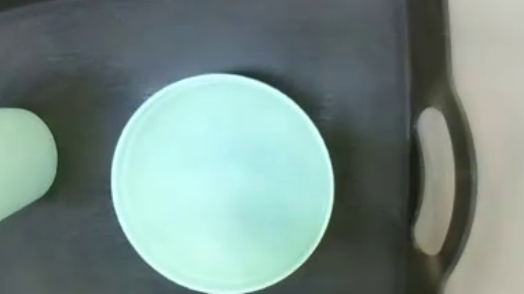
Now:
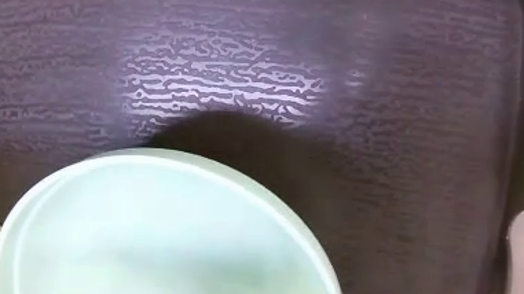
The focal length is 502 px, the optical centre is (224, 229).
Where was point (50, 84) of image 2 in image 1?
[124, 59]
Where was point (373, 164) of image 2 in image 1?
[324, 91]
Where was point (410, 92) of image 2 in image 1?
[341, 47]
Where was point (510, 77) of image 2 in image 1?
[401, 32]
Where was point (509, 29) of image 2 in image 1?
[397, 5]
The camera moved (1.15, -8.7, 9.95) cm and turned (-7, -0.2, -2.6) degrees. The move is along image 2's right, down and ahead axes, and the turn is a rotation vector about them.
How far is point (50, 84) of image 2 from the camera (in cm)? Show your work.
Match in image 1: (124, 59)
Lens distortion: too large to triangulate
Estimated depth ≈ 17.8 cm
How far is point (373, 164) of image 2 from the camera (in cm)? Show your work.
Match in image 1: (324, 91)
Lens distortion: too large to triangulate
Estimated depth ≈ 16.5 cm
